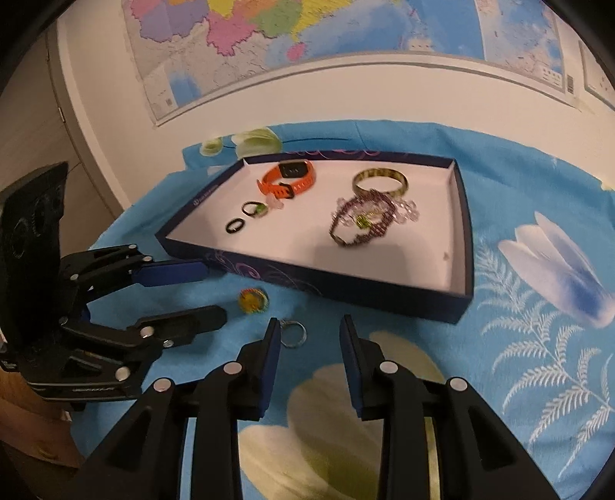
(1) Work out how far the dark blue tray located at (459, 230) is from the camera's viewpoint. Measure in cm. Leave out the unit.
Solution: 16.5
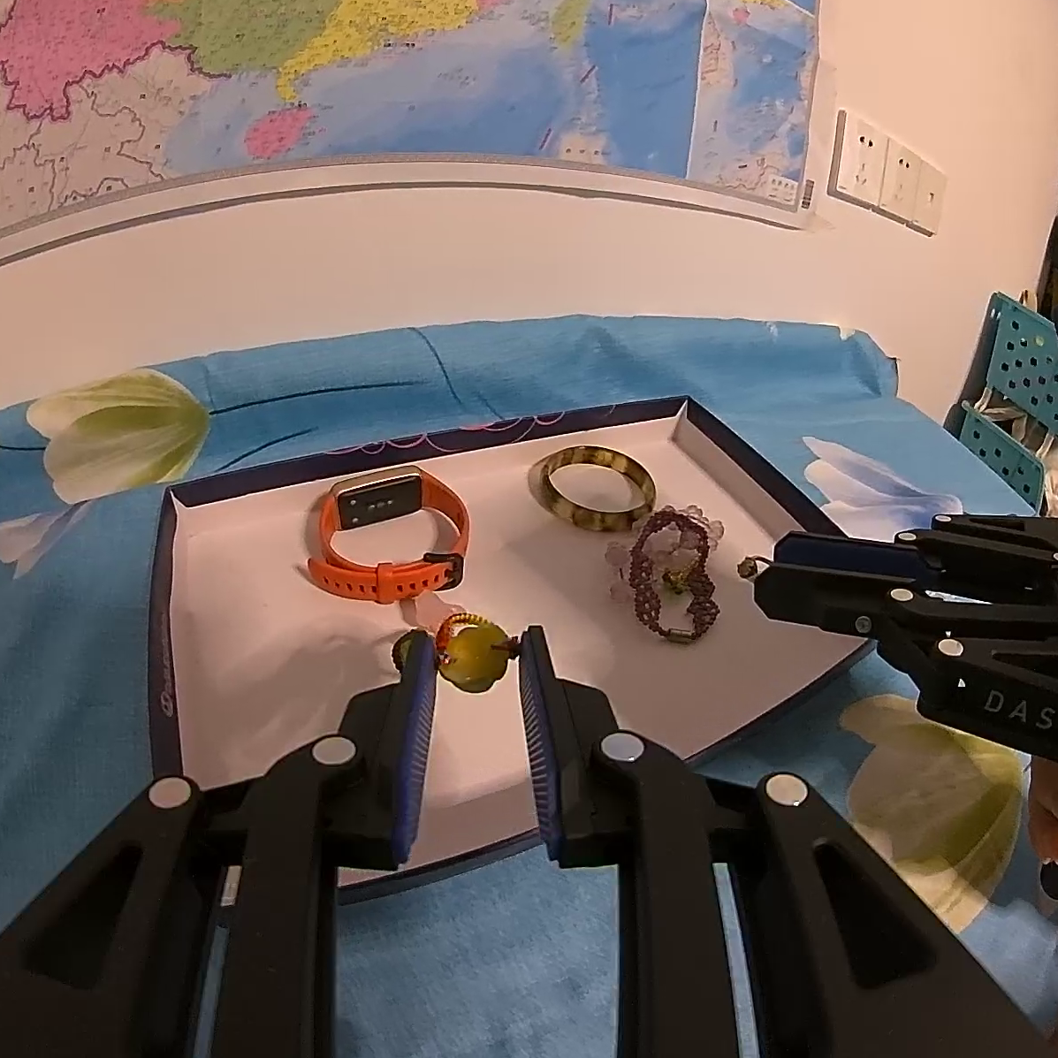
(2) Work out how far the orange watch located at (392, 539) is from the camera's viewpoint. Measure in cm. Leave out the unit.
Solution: 24.7
